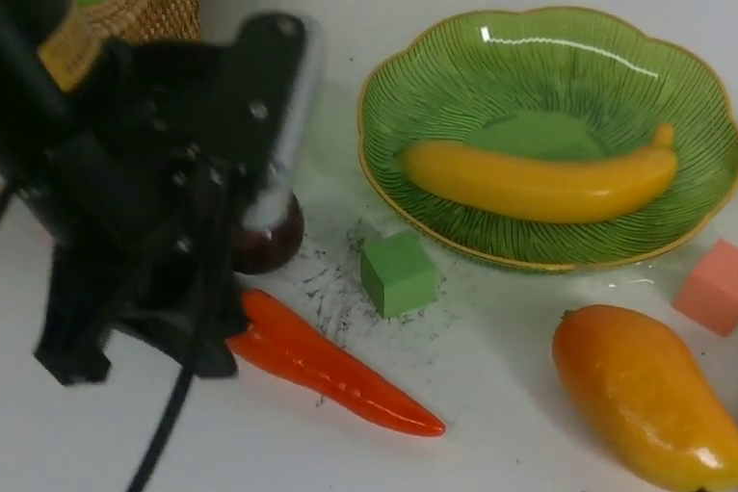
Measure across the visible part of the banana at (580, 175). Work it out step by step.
Actual span ~ 16.0 cm
Edge pixels: (420, 187), (676, 169)
Apparent span = sqrt((676 - 420)**2 + (187 - 169)**2) = 257 px
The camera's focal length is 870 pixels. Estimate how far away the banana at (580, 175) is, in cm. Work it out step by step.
Distance from the camera = focal length * actual span / apparent span = 870 * 16.0 / 257 = 54.2 cm
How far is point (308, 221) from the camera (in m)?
0.601
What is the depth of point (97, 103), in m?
0.305
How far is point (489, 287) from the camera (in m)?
0.560
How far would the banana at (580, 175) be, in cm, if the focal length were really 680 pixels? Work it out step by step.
Distance from the camera = focal length * actual span / apparent span = 680 * 16.0 / 257 = 42.3 cm
